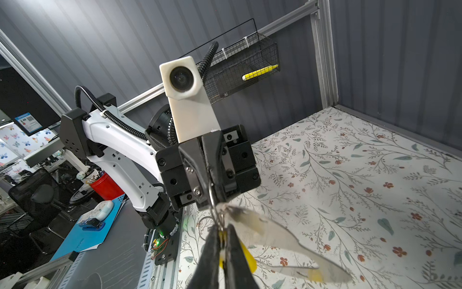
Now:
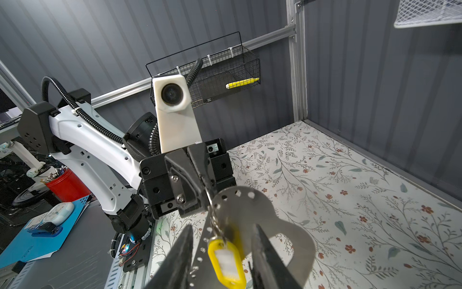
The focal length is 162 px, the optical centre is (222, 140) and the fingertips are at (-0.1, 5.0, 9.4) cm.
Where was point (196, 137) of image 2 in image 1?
[212, 125]
